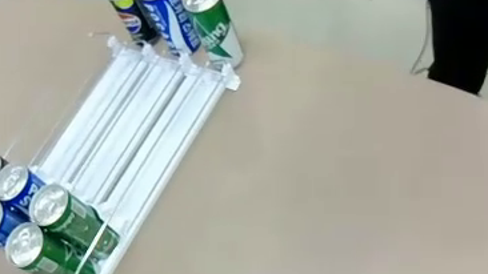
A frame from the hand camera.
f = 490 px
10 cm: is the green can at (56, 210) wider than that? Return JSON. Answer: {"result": false}
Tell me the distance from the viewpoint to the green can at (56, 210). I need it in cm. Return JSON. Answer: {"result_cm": 52.4}
